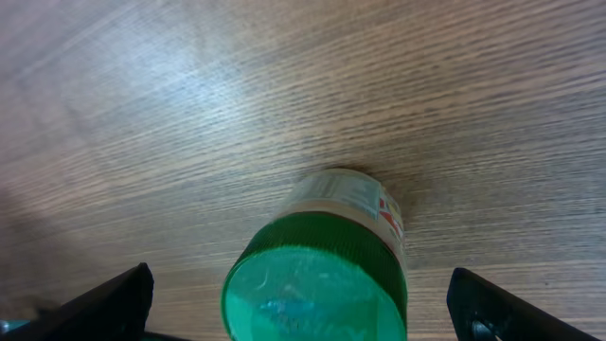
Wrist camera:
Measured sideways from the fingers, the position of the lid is 0.005 m right.
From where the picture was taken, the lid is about 0.098 m away.
